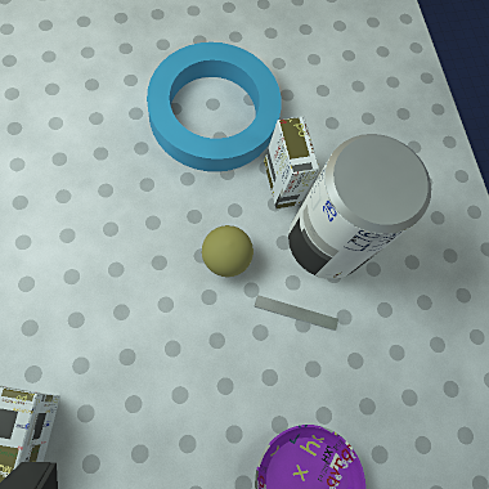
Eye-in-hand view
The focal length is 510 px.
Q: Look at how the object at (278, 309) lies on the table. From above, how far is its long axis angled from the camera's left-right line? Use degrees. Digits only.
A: 15
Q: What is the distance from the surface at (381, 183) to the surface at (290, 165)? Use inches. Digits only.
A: 3.1
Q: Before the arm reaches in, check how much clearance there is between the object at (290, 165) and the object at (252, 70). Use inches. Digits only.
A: 0.3
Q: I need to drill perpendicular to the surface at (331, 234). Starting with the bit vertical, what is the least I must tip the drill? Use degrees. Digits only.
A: 90
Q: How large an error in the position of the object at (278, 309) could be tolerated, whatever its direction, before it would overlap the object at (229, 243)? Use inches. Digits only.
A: 0.9
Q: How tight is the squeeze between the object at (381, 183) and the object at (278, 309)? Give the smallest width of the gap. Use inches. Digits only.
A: 1.1
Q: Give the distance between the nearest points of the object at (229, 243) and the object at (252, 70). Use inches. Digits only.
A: 2.2
